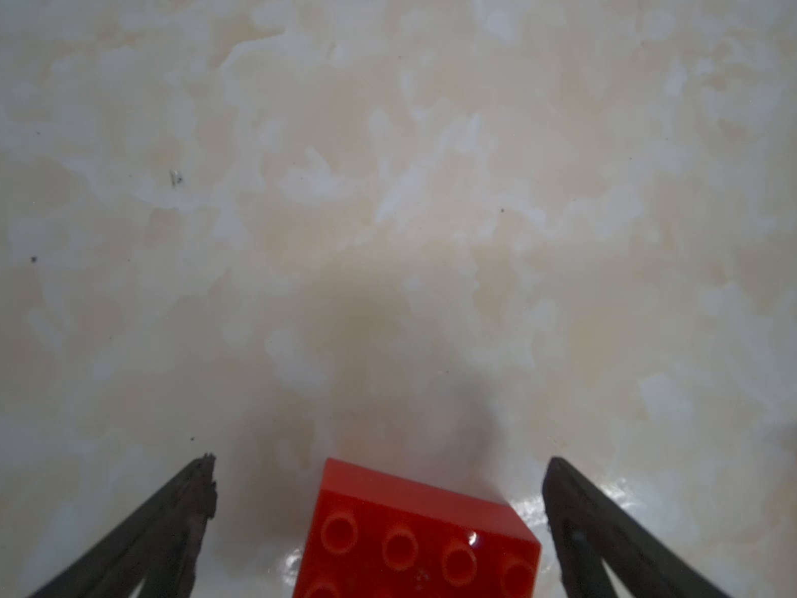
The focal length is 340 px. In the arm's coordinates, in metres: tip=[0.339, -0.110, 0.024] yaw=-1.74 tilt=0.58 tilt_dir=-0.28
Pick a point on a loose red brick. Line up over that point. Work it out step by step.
Loose red brick: pixel (414, 538)
Going straight down, the gripper lands at: (381, 478)
Offset right in the image ≈ 0.008 m
Offset up in the image ≈ -0.012 m
Image right, in the arm's axes = (cos(yaw), sin(yaw)) = (cos(-1.74), sin(-1.74)) = (-0.168, -0.986)
Image up, in the arm's axes = (-sin(yaw), cos(yaw)) = (0.986, -0.168)
Move = offset right * image right + offset up * image up = 0.008 * (-0.168, -0.986) + (-0.012) * (0.986, -0.168) = (-0.013, -0.006) m
Target = tip + move = (0.339, -0.110) + (-0.013, -0.006) = (0.326, -0.116) m
Length of the move = sqrt((-0.013)^2 + (-0.006)^2) = 0.014 m
Already lined up (within 0.02 m)? 0.014 < 0.02, so yes
